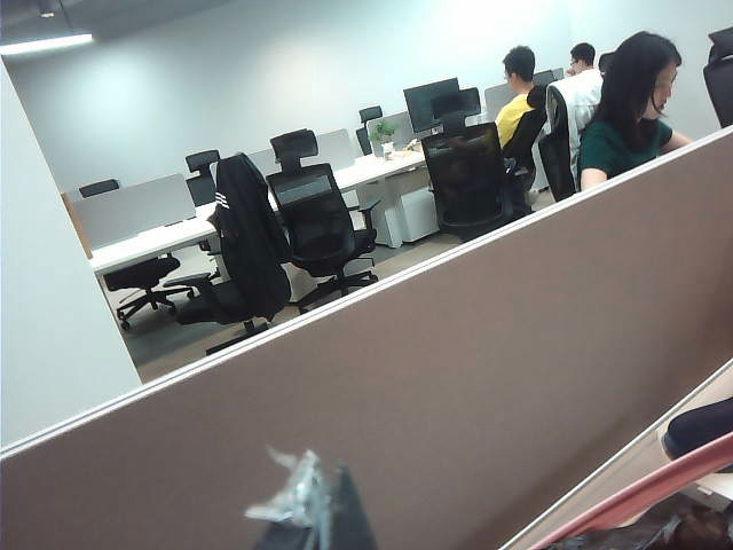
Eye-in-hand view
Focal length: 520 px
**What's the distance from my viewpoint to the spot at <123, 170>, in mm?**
Depth: 5092 millimeters.

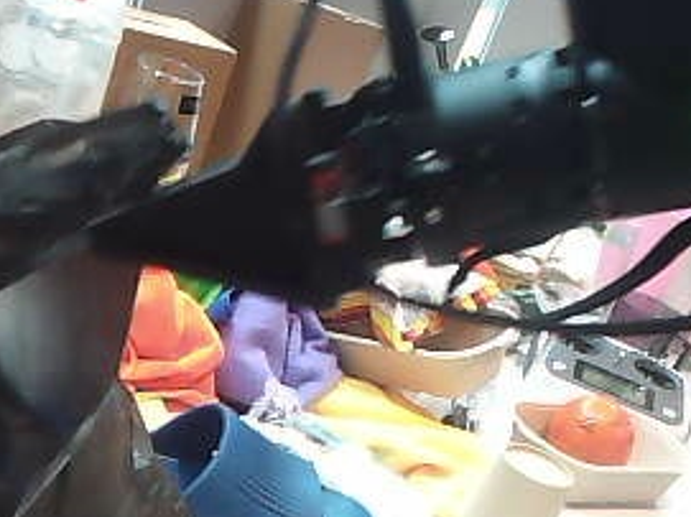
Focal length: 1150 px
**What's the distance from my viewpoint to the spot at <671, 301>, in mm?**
Depth: 1370 millimeters.

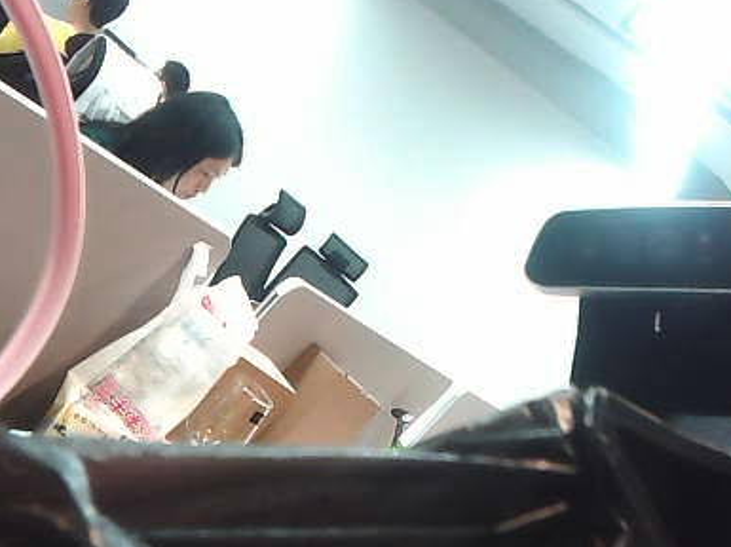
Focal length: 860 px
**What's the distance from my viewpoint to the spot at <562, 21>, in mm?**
Depth: 4852 millimeters.

